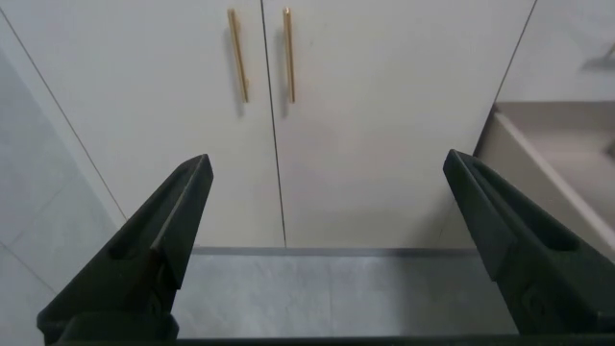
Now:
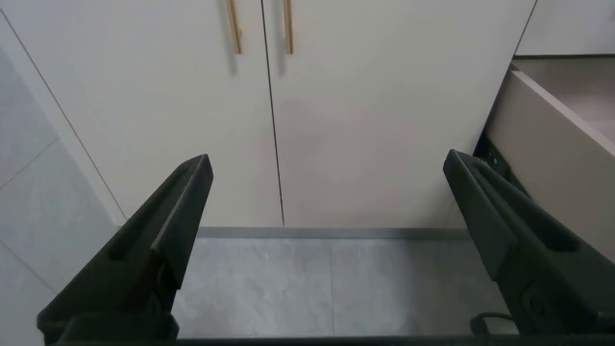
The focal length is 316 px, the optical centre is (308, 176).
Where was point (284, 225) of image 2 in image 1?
[286, 245]
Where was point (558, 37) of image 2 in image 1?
[535, 85]
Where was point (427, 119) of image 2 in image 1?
[418, 154]
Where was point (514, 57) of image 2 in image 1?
[497, 97]
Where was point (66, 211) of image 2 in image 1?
[84, 237]
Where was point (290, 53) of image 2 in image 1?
[292, 102]
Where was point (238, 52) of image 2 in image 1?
[246, 101]
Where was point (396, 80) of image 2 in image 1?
[389, 121]
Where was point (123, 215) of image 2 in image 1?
hidden
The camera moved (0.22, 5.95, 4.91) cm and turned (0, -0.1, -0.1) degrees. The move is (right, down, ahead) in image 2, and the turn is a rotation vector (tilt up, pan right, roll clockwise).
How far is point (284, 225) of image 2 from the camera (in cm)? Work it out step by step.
Match in image 1: (286, 245)
Lens distortion: small
Without the rotation = (286, 245) rotated by (0, 0.1, 0.1) degrees = (286, 245)
Parallax in y = 245 - 225 = 20 px
Pixels from centre = 245 - 176 = 69 px
Depth = (focal length * move down - pixels from centre * move ahead) / parallax = (316 * 5.95 - 69 * 4.91) / 20 = (1880.2 - 338.79) / 20 = 1541.41 / 20 = 77.1 cm
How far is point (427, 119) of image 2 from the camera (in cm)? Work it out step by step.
Match in image 1: (418, 154)
Lens distortion: small
Without the rotation = (418, 154) rotated by (0, 0.1, 0.1) degrees = (419, 154)
Parallax in y = 154 - 119 = 35 px
Pixels from centre = 154 - 176 = -22 px
Depth = (focal length * move down - pixels from centre * move ahead) / parallax = (316 * 5.95 - (-22) * 4.91) / 35 = (1880.2 - (-108.02)) / 35 = 1988.22 / 35 = 56.8 cm
